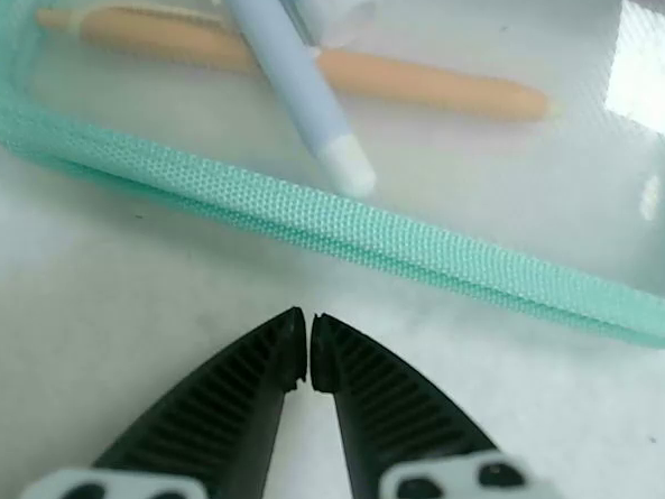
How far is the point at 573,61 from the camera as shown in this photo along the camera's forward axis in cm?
17.4

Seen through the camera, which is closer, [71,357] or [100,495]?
[100,495]

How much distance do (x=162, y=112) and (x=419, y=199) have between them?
87 mm

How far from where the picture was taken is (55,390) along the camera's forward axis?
151mm

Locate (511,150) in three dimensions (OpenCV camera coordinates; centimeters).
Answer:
(6.0, -3.3, 17.0)

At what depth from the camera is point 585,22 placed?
0.574ft

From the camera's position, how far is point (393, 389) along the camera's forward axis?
102mm

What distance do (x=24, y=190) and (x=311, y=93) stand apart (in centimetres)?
9.2

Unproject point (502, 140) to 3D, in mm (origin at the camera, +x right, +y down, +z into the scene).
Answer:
(57, -37, 170)

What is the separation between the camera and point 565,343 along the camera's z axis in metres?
0.16

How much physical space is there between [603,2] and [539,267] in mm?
108

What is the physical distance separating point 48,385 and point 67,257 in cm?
3.8

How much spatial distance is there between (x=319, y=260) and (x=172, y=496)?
97 millimetres

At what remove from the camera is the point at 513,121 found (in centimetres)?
16.9

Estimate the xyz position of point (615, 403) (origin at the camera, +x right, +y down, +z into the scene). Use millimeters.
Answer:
(91, 50, 162)

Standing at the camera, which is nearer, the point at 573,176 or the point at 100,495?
the point at 100,495

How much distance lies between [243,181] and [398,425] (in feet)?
0.23

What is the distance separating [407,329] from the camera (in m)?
0.16

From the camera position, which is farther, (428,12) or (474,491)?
(428,12)

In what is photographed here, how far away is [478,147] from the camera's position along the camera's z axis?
16.9cm

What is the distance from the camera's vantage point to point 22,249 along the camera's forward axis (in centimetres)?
15.5
